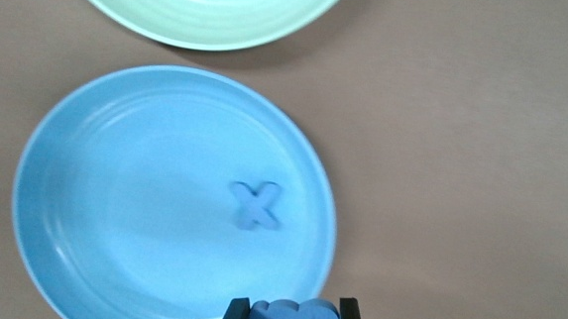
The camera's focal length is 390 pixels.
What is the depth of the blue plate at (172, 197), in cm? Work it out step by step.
Actual size ≈ 20.3 cm
Edge pixels: (26, 264), (310, 143)
Apparent size = √((310 - 26)² + (264 - 143)²) = 309 px
Distance = focal length · actual size / apparent size = 390 · 20.3 / 309 = 25.6 cm
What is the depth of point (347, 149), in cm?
26.3
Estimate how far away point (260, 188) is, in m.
0.26
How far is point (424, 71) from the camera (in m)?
0.25
